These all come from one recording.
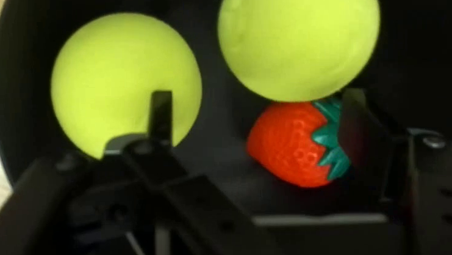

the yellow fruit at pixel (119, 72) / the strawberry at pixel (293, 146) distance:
83 millimetres
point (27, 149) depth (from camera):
176 millimetres
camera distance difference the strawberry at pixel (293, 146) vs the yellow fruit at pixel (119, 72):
44 millimetres
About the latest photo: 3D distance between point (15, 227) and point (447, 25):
159 millimetres
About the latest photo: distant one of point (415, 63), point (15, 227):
point (415, 63)
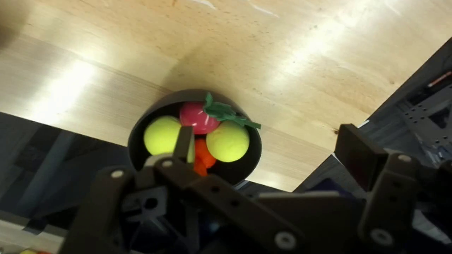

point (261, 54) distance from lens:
332 millimetres
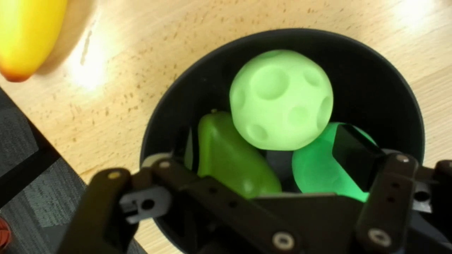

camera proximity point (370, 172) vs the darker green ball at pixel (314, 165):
point (370, 172)
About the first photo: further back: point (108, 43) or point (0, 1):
point (0, 1)
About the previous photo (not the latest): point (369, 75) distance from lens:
345 millimetres
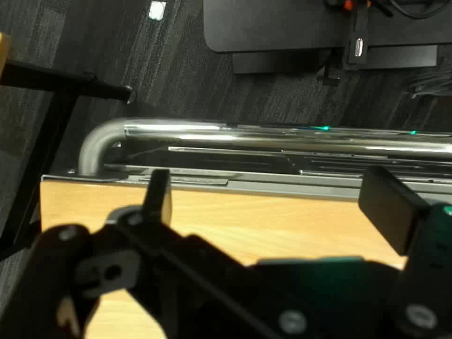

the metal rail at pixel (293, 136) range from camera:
374 millimetres
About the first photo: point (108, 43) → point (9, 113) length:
51 millimetres
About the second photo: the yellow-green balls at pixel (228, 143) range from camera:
363 millimetres
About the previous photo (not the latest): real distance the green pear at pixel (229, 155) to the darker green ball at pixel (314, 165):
59 millimetres
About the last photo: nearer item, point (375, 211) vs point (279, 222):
point (375, 211)
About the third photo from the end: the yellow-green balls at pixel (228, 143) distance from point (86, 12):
231 millimetres
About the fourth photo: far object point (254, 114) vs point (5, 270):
point (5, 270)
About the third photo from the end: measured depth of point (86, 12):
292 millimetres
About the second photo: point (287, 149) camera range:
422 millimetres
